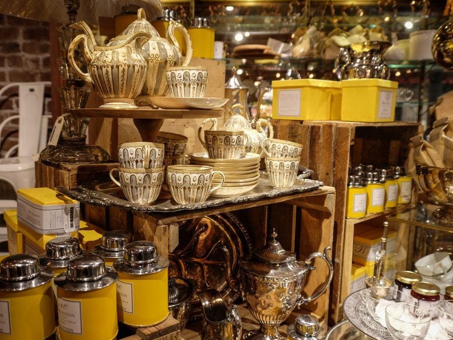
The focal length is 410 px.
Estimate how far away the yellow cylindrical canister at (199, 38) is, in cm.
130.4
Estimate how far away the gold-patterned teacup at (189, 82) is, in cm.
93.6
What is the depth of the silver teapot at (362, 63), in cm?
148.6
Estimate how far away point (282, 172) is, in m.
1.108
